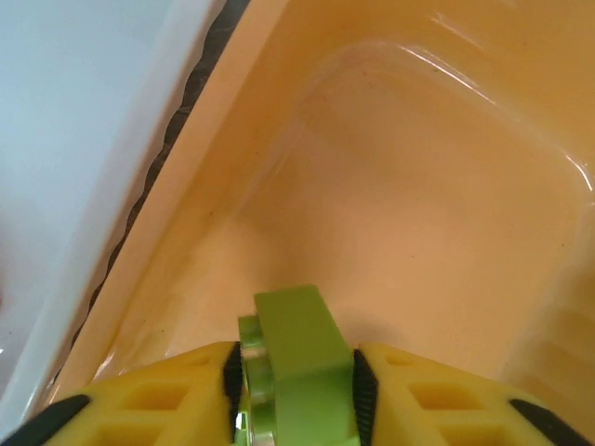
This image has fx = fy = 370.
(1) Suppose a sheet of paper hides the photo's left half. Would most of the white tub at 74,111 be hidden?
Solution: yes
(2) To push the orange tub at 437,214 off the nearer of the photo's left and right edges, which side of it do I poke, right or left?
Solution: left
